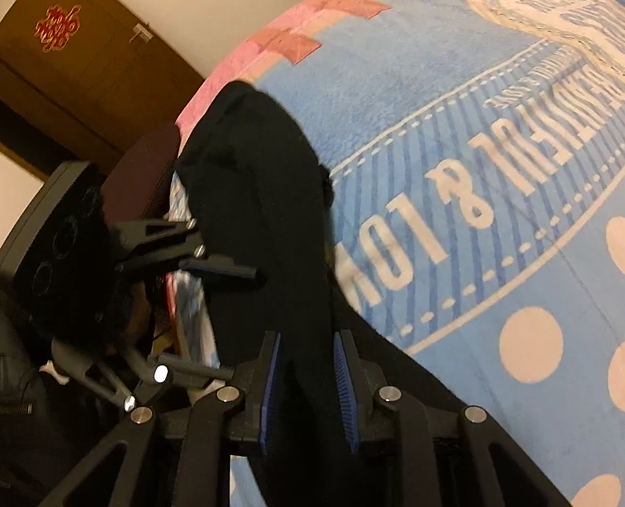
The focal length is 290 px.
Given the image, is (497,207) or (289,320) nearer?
(497,207)

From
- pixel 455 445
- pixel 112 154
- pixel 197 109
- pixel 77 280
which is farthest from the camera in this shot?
pixel 112 154

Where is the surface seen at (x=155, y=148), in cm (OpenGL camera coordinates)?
(-28.5, 19.5, -44.2)

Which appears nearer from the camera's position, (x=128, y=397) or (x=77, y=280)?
(x=128, y=397)

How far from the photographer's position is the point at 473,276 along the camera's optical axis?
0.423 feet

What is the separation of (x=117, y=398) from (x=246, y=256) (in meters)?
0.133

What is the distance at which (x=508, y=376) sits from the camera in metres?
0.100

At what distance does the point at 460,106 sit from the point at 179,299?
0.928 ft

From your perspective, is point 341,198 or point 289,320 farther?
point 341,198

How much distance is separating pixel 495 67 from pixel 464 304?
0.181 m

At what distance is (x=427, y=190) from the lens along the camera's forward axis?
0.516 ft

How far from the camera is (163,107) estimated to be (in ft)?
5.769

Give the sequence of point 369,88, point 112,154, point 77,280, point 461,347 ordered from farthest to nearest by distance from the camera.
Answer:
1. point 112,154
2. point 369,88
3. point 77,280
4. point 461,347

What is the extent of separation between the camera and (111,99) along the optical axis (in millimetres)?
1472

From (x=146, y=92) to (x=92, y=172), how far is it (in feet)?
7.008

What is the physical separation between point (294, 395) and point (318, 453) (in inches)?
1.36

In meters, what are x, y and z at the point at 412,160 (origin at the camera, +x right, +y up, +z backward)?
(0.062, 0.058, -0.166)

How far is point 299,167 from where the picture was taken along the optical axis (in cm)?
20.0

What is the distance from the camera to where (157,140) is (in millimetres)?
463

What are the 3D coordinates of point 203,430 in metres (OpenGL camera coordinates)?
(-0.028, -0.046, -0.061)

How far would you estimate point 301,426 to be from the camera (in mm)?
127

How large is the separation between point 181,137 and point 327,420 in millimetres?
463

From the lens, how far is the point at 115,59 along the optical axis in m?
1.275
